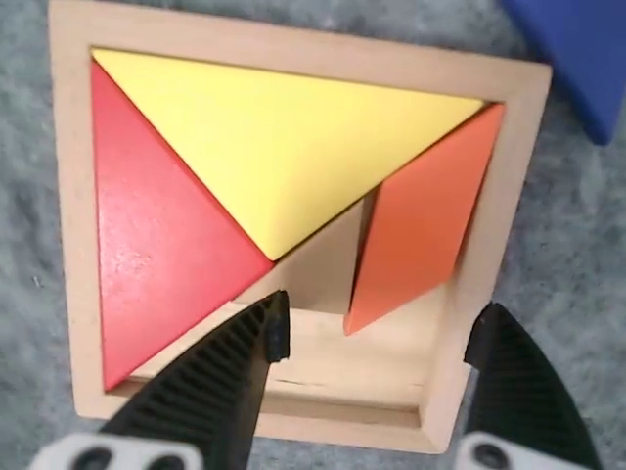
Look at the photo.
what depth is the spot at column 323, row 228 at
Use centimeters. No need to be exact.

Looks like 13cm.

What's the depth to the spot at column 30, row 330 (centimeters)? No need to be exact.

Approximately 15cm.

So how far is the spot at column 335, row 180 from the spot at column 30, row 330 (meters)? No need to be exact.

Best guess: 0.11m.

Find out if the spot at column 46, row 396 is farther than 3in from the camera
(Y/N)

Y

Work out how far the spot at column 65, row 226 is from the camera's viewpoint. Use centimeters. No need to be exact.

Its depth is about 13cm.

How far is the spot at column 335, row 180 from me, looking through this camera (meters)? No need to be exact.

Around 0.12m.

